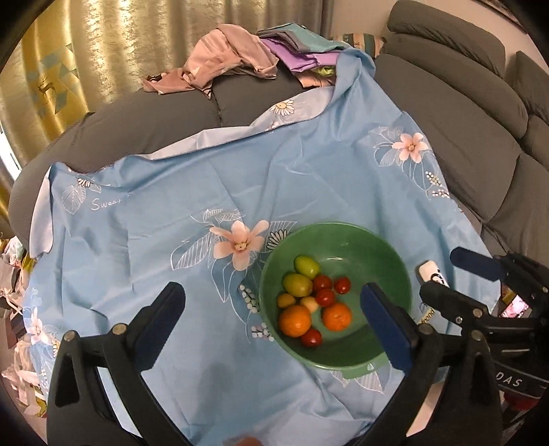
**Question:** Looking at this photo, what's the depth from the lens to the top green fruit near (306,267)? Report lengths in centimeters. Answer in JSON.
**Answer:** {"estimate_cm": 30.7}

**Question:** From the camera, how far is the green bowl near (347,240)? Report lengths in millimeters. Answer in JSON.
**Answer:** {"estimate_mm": 311}

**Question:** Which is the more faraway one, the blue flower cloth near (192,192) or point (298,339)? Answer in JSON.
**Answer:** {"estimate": "blue flower cloth near (192,192)"}

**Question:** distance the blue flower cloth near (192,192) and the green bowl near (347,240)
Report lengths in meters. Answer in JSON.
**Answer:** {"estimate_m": 0.329}

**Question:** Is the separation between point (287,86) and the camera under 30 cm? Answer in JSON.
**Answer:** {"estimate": false}

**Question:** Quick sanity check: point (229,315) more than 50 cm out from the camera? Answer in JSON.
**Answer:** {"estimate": false}

